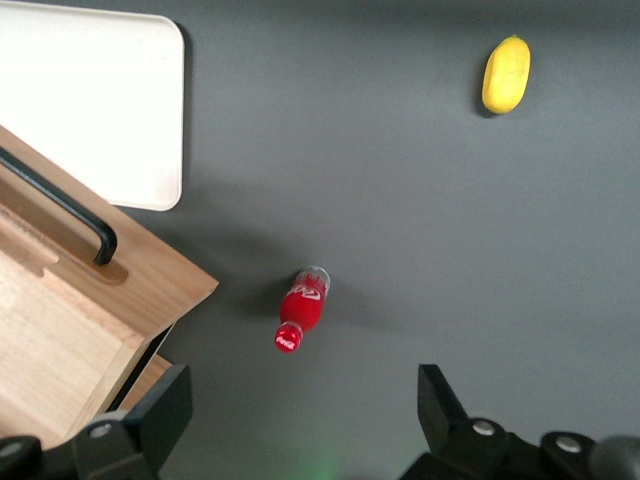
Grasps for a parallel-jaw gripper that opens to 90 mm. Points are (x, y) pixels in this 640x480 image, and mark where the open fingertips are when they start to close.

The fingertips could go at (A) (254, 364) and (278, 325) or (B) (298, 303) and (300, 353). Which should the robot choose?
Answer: B

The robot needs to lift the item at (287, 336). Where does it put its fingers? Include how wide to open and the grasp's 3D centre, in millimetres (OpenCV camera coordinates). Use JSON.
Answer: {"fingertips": [[271, 321], [311, 336]], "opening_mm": 49, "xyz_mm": [-38, 102, 445]}

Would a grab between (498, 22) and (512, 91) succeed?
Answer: No

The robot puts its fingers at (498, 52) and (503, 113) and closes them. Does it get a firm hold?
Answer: No

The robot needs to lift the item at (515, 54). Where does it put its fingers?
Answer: [[475, 74], [528, 80]]

